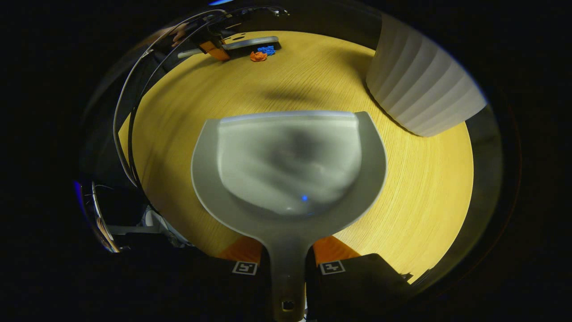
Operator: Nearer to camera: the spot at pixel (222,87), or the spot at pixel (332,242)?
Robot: spot at pixel (332,242)
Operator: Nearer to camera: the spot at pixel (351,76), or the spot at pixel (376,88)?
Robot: spot at pixel (376,88)
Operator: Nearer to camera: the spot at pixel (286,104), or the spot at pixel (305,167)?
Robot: spot at pixel (305,167)
